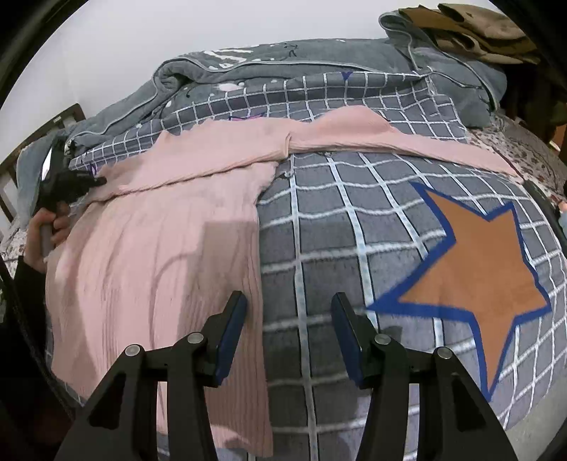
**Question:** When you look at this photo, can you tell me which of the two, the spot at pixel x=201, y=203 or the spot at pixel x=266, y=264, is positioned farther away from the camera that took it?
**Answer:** the spot at pixel x=201, y=203

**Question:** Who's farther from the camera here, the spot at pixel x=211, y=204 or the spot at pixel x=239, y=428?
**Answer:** the spot at pixel x=211, y=204

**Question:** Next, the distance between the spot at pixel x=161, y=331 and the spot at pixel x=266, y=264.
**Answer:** about 8.8cm

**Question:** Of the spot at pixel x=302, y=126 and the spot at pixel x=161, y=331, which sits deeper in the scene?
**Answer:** the spot at pixel x=302, y=126

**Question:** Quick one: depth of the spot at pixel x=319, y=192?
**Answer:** about 18.3cm

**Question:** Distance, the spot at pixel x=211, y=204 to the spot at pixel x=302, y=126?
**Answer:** about 22.2cm

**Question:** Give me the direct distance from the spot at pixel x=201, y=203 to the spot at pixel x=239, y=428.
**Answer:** about 17.8cm

